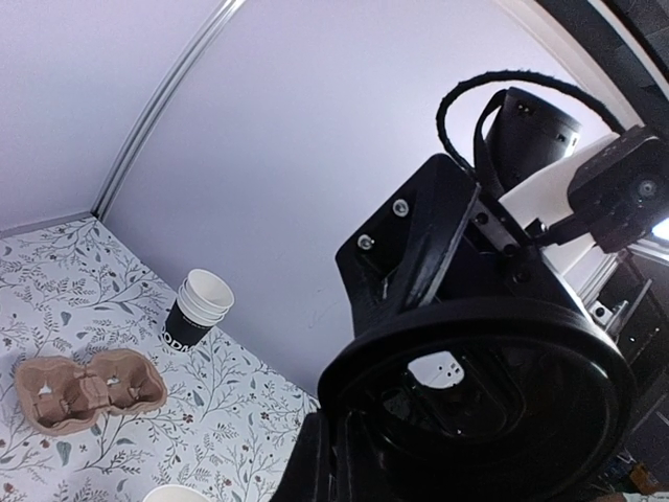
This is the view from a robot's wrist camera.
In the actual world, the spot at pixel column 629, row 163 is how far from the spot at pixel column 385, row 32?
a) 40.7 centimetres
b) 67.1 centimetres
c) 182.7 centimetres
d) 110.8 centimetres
b

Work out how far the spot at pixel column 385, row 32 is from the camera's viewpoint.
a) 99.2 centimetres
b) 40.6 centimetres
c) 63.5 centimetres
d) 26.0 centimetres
c

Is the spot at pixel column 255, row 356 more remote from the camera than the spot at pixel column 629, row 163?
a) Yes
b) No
a

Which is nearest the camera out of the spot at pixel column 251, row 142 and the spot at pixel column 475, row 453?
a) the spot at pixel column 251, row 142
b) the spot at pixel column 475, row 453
b

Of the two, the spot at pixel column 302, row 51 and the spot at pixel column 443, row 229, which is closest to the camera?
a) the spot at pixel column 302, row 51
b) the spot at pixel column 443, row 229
b

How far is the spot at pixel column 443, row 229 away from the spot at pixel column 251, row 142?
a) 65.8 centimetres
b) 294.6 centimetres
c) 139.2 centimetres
a

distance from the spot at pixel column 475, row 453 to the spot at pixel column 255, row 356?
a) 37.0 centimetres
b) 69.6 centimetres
b

